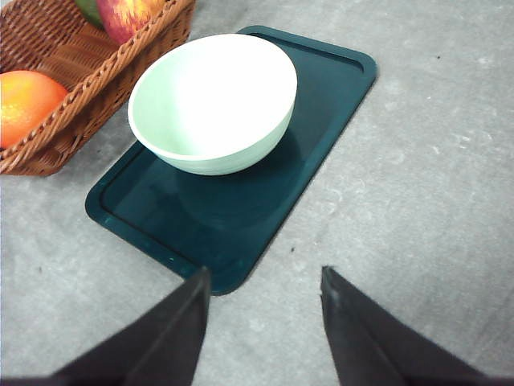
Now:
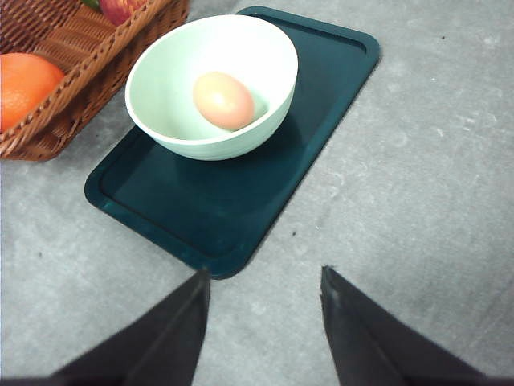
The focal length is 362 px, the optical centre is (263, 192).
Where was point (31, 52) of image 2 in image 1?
[35, 69]
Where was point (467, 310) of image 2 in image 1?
[464, 327]
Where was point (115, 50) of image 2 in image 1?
[118, 68]
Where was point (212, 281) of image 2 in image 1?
[211, 297]
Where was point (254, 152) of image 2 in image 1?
[254, 168]
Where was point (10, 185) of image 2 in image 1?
[11, 199]
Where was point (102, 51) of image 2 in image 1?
[105, 68]
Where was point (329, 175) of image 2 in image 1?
[327, 192]
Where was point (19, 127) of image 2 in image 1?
[22, 143]
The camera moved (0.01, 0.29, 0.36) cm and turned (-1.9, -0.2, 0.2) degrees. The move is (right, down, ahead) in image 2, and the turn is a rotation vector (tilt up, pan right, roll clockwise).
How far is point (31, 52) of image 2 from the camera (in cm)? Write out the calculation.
Match in image 1: (35, 69)
Lens distortion: small
Corrected for the turn = (35, 69) rotated by (1.9, 0.2, -0.2) degrees = (34, 57)
Shift in y = 57 - 52 = 5 px, too small to triangulate
Depth ~ 41.2 cm
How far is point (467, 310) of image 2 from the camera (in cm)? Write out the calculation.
Match in image 1: (464, 327)
Lens distortion: small
Corrected for the turn = (464, 327) rotated by (1.9, 0.2, -0.2) degrees = (464, 313)
Shift in x = 464 - 467 = -3 px, too small to triangulate
Depth ~ 23.0 cm
